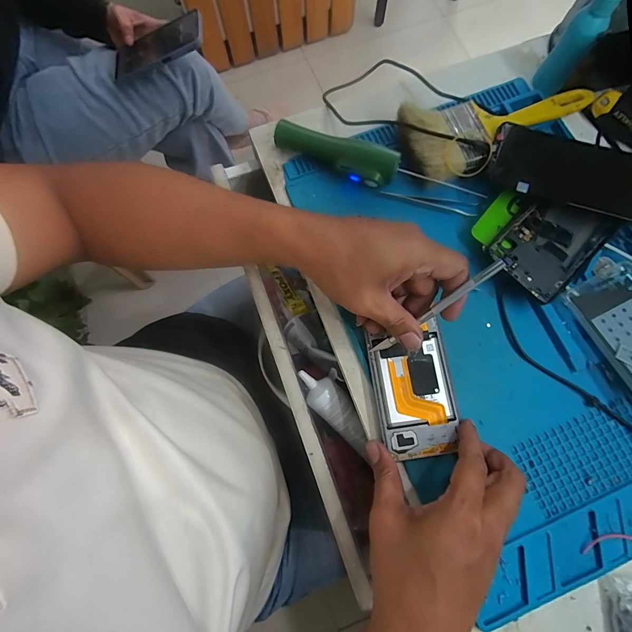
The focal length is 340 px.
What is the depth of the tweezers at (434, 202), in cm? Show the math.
Edge pixels: (380, 190), (478, 214)
Physical size parallel to the image plane ≈ 10.8 cm
Size in pixels = √((478 - 380)² + (214 - 190)²) = 101 px
Distance from the camera = focal length · physical size / size in pixels = 340 · 10.8 / 101 = 36.4 cm
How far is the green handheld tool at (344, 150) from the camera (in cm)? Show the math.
Edge pixels: (276, 125), (396, 173)
Physical size parallel to the image plane ≈ 13.7 cm
Size in pixels = √((396 - 276)² + (173 - 125)²) = 129 px
Distance from the camera = focal length · physical size / size in pixels = 340 · 13.7 / 129 = 36.1 cm
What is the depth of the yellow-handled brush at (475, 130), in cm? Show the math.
Edge pixels: (397, 115), (594, 100)
Physical size parallel to the image plane ≈ 21.3 cm
Size in pixels = √((594 - 397)² + (115 - 100)²) = 198 px
Distance from the camera = focal length · physical size / size in pixels = 340 · 21.3 / 198 = 36.6 cm
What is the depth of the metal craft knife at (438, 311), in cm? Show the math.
Edge pixels: (374, 352), (506, 259)
Physical size parallel to the image plane ≈ 13.9 cm
Size in pixels = √((506 - 374)² + (352 - 259)²) = 161 px
Distance from the camera = focal length · physical size / size in pixels = 340 · 13.9 / 161 = 29.4 cm
